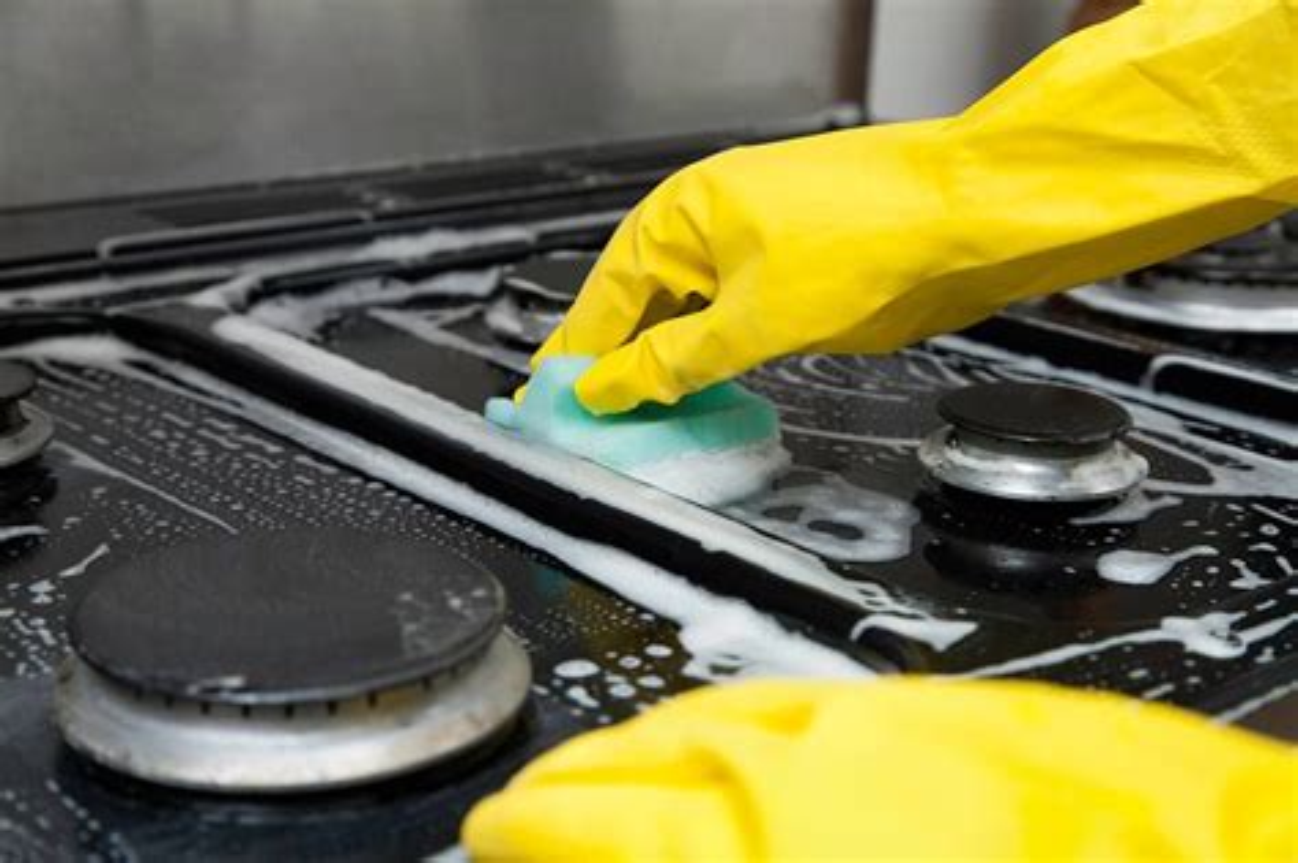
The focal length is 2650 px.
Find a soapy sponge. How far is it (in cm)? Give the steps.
Position in the image: (655, 436)
Edge pixels: (488, 404), (787, 461)
Size in the image = √((787 − 488)² + (461 − 404)²) = 304 px
Actual size ≈ 8.4 cm
Distance from the camera = focal length × actual size / size in the image = 2650 × 8.4 / 304 = 73.2 cm
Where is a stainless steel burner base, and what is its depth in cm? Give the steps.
Position in the image: (291, 727)
Edge pixels: (67, 738), (521, 705)
Size in the image = √((521 − 67)² + (738 − 705)²) = 455 px
Actual size ≈ 9.6 cm
Distance from the camera = focal length × actual size / size in the image = 2650 × 9.6 / 455 = 55.9 cm
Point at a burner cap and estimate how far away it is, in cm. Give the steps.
Position in the image: (291, 664)
Edge pixels: (61, 675), (521, 653)
Size in the image = √((521 − 61)² + (675 − 653)²) = 461 px
Actual size ≈ 9.9 cm
Distance from the camera = focal length × actual size / size in the image = 2650 × 9.9 / 461 = 56.9 cm
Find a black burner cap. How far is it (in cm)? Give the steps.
Position in the image: (288, 617)
Edge pixels: (69, 628), (502, 606)
Size in the image = √((502 − 69)² + (628 − 606)²) = 434 px
Actual size ≈ 9.4 cm
Distance from the camera = focal length × actual size / size in the image = 2650 × 9.4 / 434 = 57.4 cm
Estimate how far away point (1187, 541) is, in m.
0.71
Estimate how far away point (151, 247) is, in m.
0.93
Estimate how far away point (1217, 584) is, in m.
0.68
